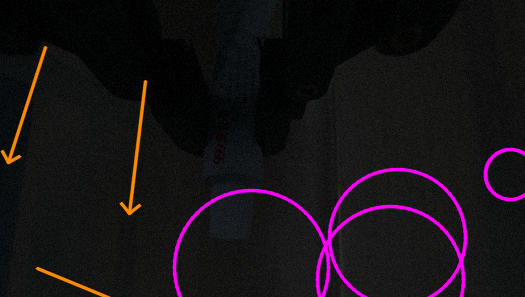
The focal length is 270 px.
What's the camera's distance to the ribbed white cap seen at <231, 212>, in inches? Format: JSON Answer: {"estimate_in": 3.5}
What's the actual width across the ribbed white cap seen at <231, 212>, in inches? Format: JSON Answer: {"estimate_in": 0.6}
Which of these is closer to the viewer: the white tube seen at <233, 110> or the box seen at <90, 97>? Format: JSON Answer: {"estimate": "white tube"}
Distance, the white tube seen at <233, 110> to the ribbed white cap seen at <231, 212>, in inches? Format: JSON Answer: {"estimate_in": 1.4}
